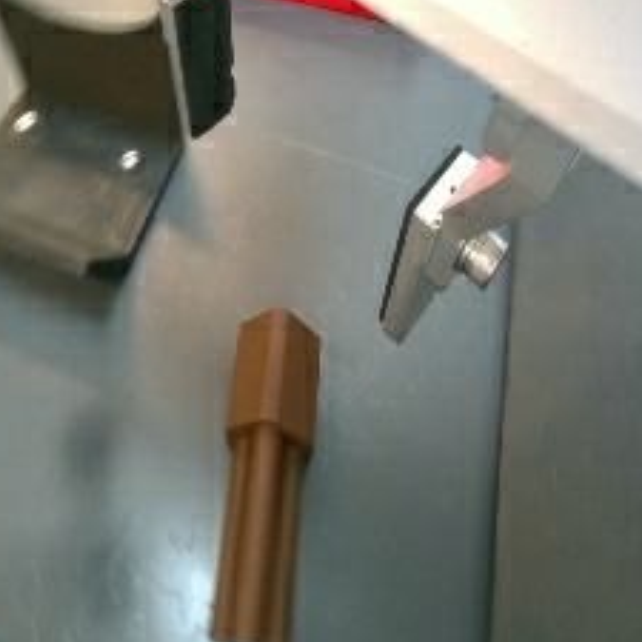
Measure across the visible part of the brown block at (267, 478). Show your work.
Actual size ≈ 2.9 cm
Edges: (232, 474), (300, 482)
Size in pixels = √((300 − 232)² + (482 − 474)²) = 68 px
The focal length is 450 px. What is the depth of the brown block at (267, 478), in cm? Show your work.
Distance from the camera = focal length × actual size ÷ size in pixels = 450 × 2.9 ÷ 68 = 19.2 cm
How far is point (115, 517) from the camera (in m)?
0.20
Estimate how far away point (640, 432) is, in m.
0.17
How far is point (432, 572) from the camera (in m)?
0.19
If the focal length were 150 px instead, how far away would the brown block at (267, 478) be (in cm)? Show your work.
Distance from the camera = focal length × actual size ÷ size in pixels = 150 × 2.9 ÷ 68 = 6.4 cm
